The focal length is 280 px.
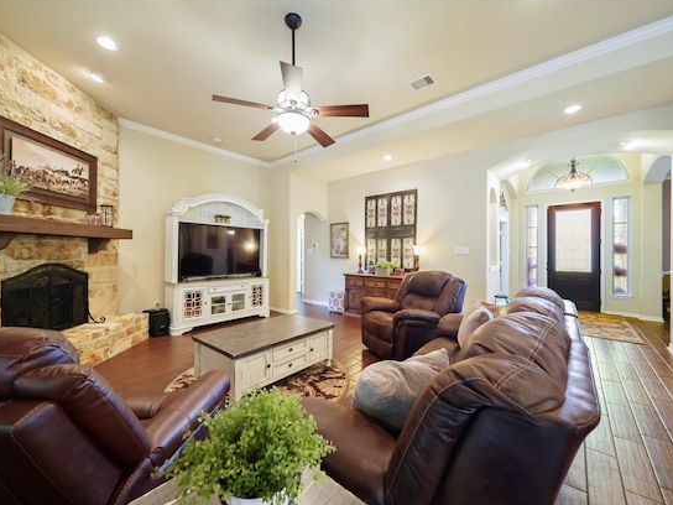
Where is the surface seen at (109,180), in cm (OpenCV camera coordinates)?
(-314, -100, 387)

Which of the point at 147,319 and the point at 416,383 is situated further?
the point at 147,319

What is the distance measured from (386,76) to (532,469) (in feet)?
11.3

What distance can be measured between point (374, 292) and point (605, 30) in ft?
13.8

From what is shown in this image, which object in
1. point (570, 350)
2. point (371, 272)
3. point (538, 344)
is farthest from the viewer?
point (371, 272)

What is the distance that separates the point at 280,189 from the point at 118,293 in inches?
133

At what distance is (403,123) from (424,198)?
1615 mm

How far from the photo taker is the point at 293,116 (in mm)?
2466

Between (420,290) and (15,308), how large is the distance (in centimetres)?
427

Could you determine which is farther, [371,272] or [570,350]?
[371,272]

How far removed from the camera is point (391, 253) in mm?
5710

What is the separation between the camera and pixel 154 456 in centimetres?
98

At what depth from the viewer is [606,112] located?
3.37m

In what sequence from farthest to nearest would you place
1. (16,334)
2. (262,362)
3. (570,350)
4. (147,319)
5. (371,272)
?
1. (371,272)
2. (147,319)
3. (262,362)
4. (570,350)
5. (16,334)

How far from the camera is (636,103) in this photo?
3.19 meters

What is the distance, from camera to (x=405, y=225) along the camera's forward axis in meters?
5.51

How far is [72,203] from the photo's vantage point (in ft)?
10.8

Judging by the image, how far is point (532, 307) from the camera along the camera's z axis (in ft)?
5.35

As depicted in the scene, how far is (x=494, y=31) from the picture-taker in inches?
99.7

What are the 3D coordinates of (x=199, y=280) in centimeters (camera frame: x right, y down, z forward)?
(-225, 46, 463)

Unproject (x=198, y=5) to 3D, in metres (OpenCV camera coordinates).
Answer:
(-1.10, -1.96, 2.26)

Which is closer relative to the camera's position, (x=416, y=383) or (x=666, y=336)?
(x=416, y=383)

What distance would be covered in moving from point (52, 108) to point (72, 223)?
128cm
